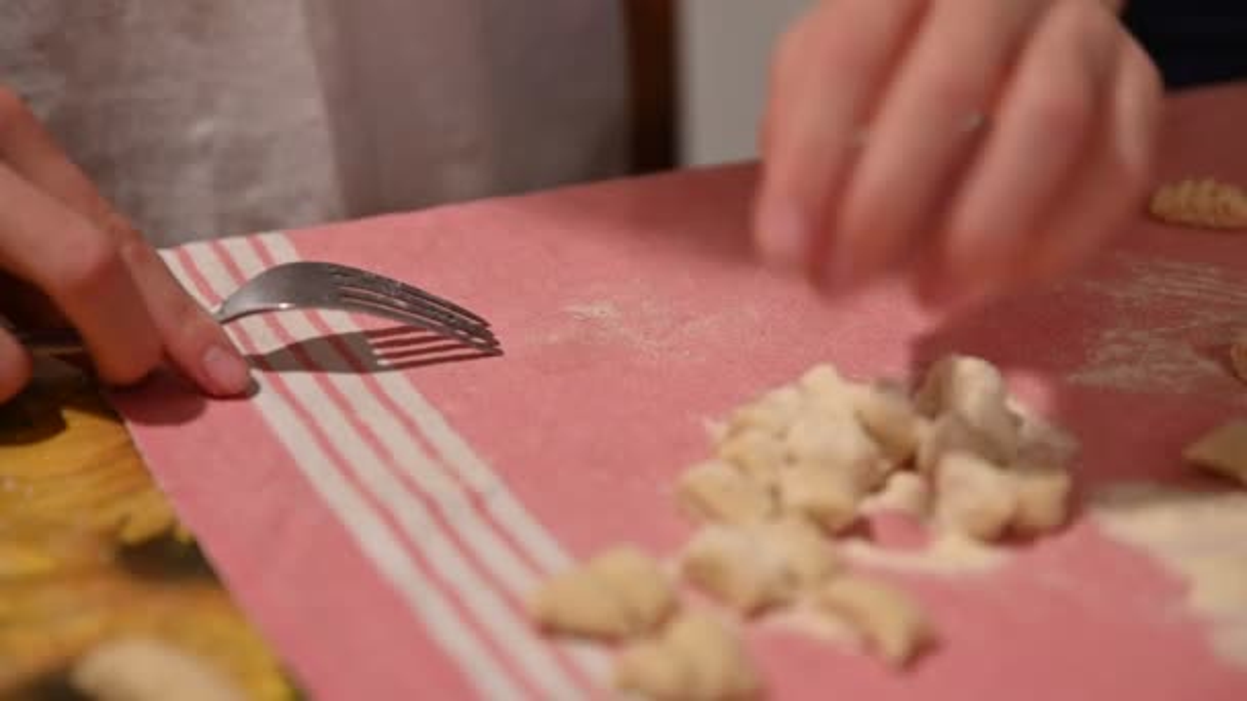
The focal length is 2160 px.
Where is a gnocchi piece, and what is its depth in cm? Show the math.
Position in the image: (606, 597)
Opposite edges: (530, 609), (671, 587)
Apparent span = sqrt((671 - 530)^2 + (609 - 587)^2) = 143 px
True span: about 3.0 cm
Depth = focal length * true span / apparent span = 2160 * 3.0 / 143 = 45.3 cm
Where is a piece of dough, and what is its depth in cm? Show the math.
Position in the image: (757, 562)
Opposite edges: (681, 568), (837, 558)
Apparent span = sqrt((837 - 681)^2 + (568 - 558)^2) = 156 px
True span: about 3.3 cm
Depth = focal length * true span / apparent span = 2160 * 3.3 / 156 = 45.7 cm
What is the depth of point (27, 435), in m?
0.528
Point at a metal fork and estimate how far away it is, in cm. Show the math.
Position in the image: (318, 298)
Opposite edges: (15, 331), (483, 318)
Apparent span = sqrt((483 - 15)^2 + (331 - 318)^2) = 468 px
True span: about 12.4 cm
Depth = focal length * true span / apparent span = 2160 * 12.4 / 468 = 57.2 cm
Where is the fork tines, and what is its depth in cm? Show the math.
Position in the image: (413, 306)
Opposite edges: (327, 265), (499, 343)
Apparent span = sqrt((499 - 327)^2 + (343 - 265)^2) = 189 px
True span: about 5.0 cm
Depth = focal length * true span / apparent span = 2160 * 5.0 / 189 = 57.1 cm
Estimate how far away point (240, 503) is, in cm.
49.4
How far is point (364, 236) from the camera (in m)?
0.649
